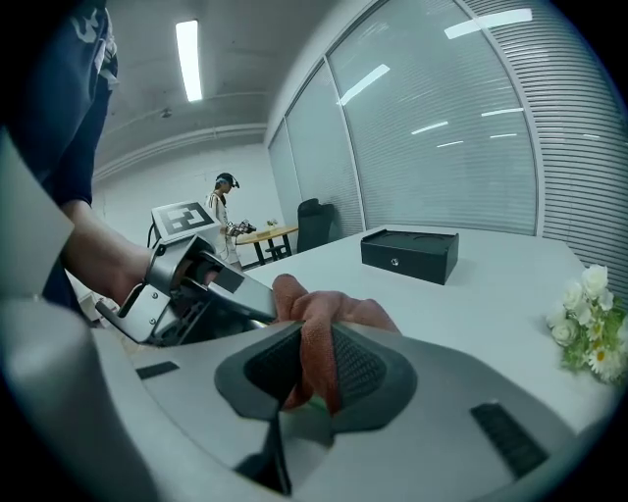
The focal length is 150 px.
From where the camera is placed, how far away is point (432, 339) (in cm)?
16.2

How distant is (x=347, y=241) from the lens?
743mm

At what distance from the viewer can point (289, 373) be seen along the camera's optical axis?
0.083 metres

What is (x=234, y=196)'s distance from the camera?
8.283 feet

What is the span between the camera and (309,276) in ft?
1.505

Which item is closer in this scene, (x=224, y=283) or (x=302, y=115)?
(x=224, y=283)

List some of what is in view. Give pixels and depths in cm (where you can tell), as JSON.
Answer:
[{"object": "glass wall", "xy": [441, 126]}, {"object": "black box", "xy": [409, 253], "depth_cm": 31.2}]

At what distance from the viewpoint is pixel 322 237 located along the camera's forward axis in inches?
60.16

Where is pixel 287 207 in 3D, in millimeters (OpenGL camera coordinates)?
(-532, 734, -2541)

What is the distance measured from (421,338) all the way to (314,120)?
1829 mm

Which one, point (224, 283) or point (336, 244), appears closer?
point (224, 283)

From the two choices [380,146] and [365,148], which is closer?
[380,146]

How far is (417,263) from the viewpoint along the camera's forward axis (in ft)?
0.987

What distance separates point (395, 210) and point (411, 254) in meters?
0.734

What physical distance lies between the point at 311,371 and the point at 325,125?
165.3 cm

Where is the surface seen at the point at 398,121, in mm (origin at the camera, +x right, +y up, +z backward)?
(479, 762, -657)

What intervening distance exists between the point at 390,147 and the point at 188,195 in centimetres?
322.3

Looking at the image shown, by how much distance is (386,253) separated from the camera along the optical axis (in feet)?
1.215
